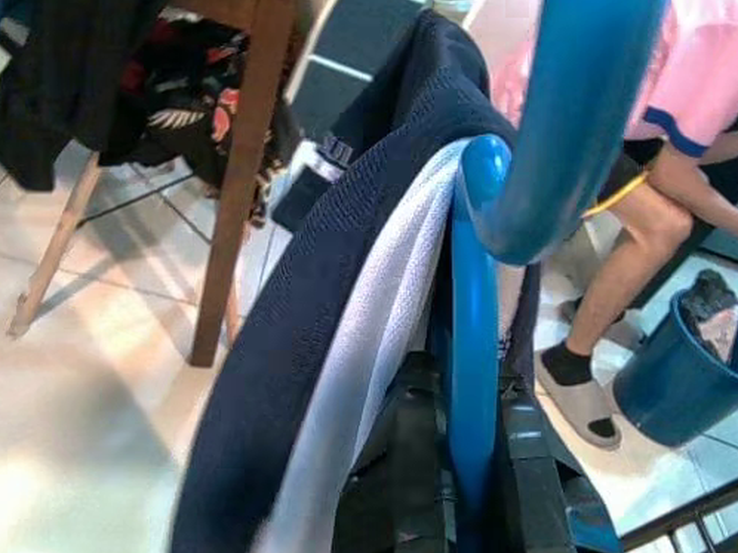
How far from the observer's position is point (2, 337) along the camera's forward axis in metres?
0.93

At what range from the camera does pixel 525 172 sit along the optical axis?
63mm

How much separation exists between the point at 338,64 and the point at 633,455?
0.89 metres

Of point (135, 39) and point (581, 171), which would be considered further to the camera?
point (135, 39)

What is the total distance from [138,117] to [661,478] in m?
1.07

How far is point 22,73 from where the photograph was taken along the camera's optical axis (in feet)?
2.31

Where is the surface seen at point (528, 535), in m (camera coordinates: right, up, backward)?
(0.017, -0.027, -0.061)

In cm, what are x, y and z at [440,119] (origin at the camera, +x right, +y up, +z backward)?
(1.4, 3.0, -11.6)

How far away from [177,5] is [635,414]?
3.483ft

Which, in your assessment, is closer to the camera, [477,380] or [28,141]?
[477,380]

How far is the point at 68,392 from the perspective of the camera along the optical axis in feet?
2.96

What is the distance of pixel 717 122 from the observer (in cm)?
96.0

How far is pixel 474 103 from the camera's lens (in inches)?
4.71

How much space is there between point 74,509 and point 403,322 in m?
0.85

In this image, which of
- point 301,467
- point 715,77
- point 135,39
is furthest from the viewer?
point 715,77

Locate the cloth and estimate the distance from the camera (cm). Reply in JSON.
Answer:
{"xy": [291, 349], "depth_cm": 11.6}

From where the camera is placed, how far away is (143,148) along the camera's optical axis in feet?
2.52

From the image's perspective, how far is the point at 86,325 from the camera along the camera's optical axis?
994 millimetres
